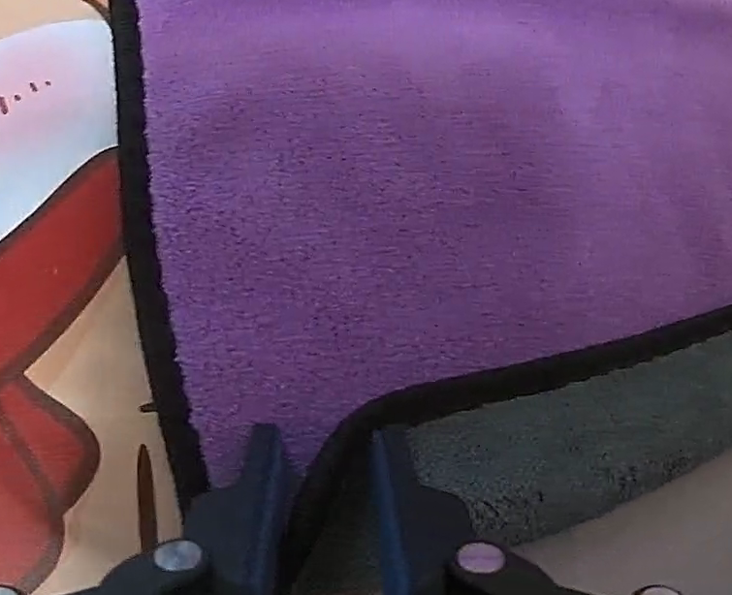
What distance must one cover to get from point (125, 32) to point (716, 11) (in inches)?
9.21

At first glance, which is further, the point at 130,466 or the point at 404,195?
the point at 404,195

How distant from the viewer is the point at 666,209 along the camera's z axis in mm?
170

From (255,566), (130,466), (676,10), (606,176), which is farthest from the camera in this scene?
(676,10)

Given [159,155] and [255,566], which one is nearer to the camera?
[255,566]

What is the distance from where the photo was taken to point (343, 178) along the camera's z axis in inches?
5.65

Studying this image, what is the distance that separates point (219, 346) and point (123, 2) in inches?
3.91

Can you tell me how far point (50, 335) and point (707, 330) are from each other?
0.176m

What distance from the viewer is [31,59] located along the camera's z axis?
5.27 inches

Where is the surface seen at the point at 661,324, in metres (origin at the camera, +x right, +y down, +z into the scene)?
(0.087, 0.008, 0.159)

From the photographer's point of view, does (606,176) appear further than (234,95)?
Yes

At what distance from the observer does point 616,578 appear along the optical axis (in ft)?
0.477

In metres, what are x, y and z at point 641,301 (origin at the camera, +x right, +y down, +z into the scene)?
(0.080, 0.001, 0.159)

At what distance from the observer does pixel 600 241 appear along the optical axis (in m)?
0.160

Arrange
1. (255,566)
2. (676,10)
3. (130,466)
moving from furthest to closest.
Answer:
(676,10), (130,466), (255,566)

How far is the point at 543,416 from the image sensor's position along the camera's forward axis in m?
0.137

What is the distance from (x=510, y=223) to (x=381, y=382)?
0.055 metres

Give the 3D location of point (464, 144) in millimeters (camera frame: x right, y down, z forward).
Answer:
(27, -41, 155)

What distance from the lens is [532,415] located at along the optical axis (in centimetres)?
13.6

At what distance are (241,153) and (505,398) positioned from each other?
0.279 feet

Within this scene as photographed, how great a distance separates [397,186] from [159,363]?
0.233ft

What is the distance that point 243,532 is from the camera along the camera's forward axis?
83 millimetres

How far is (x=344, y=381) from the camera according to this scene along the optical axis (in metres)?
0.133
